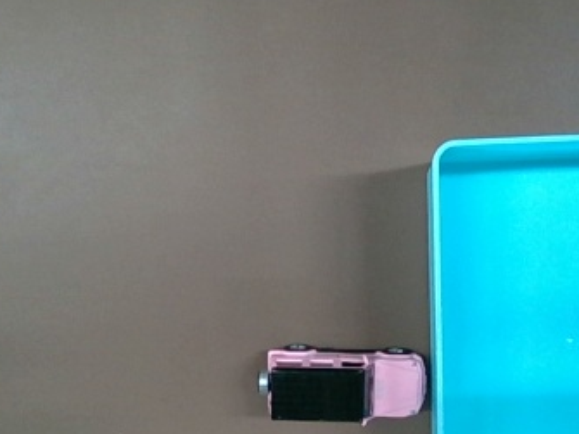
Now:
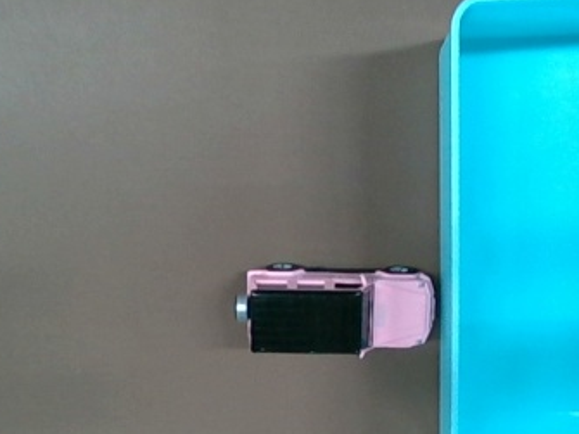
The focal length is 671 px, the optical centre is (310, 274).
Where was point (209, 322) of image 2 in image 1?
[232, 394]
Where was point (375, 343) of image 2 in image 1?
[376, 413]
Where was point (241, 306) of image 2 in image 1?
[263, 381]
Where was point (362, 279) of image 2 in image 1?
[364, 358]
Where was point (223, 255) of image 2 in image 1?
[248, 336]
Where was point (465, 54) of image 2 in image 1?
[448, 174]
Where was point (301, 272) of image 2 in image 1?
[313, 352]
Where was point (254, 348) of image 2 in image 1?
[273, 416]
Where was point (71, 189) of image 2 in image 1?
[122, 281]
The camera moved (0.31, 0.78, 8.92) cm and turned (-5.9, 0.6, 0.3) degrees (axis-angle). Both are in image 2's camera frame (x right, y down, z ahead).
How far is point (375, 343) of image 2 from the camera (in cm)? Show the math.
Match in image 1: (376, 413)
Lens distortion: small
Without the rotation = (376, 413) rotated by (5.9, -0.6, -0.3) degrees = (368, 342)
Parallax in x = 368 - 375 = -7 px, too small to triangulate
Estimated depth ≈ 44.1 cm
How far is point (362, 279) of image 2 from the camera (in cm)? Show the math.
Match in image 1: (364, 358)
Lens distortion: small
Without the rotation = (364, 358) rotated by (5.9, -0.6, -0.3) degrees = (357, 288)
Parallax in y = 288 - 279 = 9 px, too small to triangulate
Estimated depth ≈ 43.0 cm
